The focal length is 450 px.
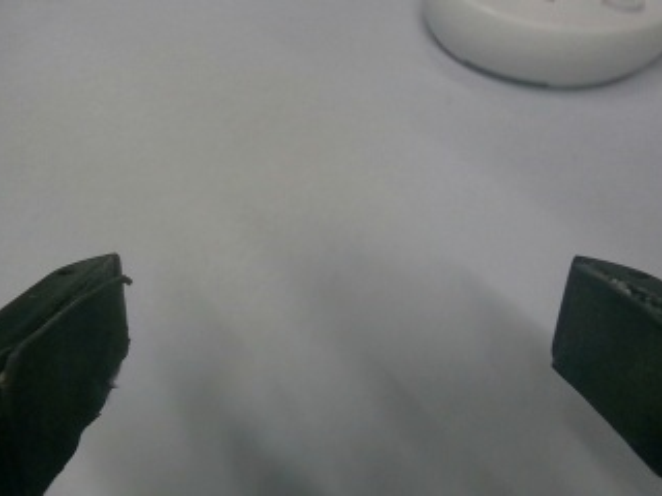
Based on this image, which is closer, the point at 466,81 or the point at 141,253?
the point at 141,253

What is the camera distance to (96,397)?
0.235ft

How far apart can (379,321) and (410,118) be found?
0.10 m

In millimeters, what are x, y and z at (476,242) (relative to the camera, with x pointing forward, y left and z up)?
(164, -51, 2)

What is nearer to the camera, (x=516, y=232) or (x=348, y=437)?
(x=348, y=437)

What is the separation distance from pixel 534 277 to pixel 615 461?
2.23 inches

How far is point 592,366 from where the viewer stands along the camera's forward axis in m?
0.08

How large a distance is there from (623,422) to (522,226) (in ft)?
0.33

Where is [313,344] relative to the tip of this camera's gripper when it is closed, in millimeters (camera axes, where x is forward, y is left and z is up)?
(27, 5, -23)

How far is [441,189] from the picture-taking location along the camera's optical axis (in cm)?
17.8

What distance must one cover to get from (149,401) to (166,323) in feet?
0.08

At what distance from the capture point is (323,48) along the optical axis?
232 millimetres

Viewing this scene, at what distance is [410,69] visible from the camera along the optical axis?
0.730ft

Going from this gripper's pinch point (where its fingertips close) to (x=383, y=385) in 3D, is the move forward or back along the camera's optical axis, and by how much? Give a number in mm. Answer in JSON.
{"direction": "forward", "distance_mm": 21}

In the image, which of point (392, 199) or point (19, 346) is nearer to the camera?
point (19, 346)

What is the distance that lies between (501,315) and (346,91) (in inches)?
4.87

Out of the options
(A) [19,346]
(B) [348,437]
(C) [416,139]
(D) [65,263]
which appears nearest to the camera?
(A) [19,346]

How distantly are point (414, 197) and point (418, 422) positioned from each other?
0.08m

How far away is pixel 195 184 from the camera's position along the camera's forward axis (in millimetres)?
176

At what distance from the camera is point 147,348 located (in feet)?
0.45

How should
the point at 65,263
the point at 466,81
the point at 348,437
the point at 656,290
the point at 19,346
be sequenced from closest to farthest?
the point at 19,346 < the point at 656,290 < the point at 348,437 < the point at 65,263 < the point at 466,81

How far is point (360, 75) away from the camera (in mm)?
219

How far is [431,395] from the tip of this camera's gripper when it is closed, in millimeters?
51

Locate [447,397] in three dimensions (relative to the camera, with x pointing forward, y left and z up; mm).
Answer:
(132, -33, -43)

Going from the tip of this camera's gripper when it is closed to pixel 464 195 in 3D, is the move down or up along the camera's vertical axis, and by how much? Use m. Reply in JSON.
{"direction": "up", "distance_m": 0.027}

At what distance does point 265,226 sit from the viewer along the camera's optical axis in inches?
6.51

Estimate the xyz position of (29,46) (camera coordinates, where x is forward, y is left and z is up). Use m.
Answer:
(0.230, 0.164, 0.110)
